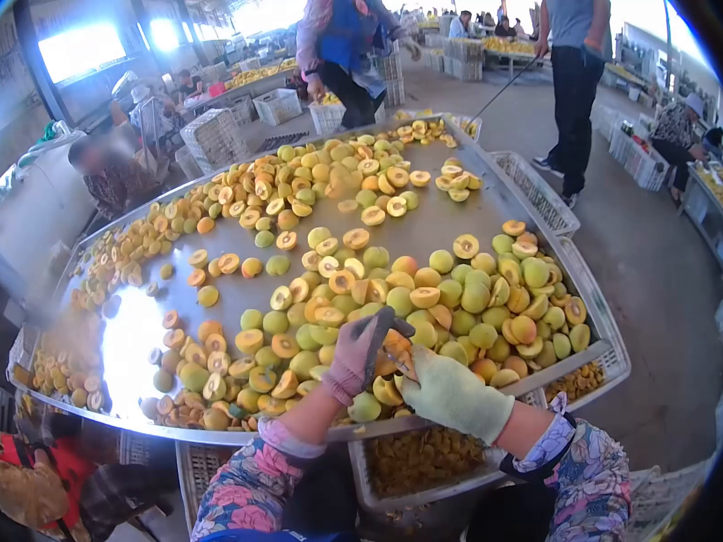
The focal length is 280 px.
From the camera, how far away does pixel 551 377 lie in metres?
0.391

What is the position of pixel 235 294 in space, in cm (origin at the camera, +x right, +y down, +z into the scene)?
(-33.8, 6.4, 69.2)

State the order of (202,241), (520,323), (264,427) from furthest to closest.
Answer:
1. (202,241)
2. (520,323)
3. (264,427)

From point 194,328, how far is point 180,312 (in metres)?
0.109

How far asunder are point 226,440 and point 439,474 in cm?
53.2

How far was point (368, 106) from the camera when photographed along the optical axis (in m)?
1.341

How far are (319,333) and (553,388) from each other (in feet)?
2.278

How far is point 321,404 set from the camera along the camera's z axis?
313 millimetres

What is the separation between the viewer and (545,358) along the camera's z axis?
1.427 ft

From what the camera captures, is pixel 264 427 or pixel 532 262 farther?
pixel 532 262

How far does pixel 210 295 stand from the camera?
65.1 centimetres

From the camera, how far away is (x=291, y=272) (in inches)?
29.01

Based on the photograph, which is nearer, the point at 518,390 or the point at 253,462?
the point at 253,462

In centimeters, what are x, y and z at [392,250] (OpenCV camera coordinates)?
(8.5, -5.5, 74.0)

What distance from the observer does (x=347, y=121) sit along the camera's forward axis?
1.482 meters

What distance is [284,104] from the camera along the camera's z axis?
2.336 m

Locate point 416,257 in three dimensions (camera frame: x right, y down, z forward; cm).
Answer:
(14.5, -3.4, 71.9)

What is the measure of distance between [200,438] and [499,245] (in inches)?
31.23

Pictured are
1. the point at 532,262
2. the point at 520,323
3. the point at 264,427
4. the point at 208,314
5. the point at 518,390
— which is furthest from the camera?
the point at 208,314

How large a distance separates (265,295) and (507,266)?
0.598 meters

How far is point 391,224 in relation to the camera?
0.764m

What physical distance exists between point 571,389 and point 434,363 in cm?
64.5

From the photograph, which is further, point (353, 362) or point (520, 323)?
point (520, 323)
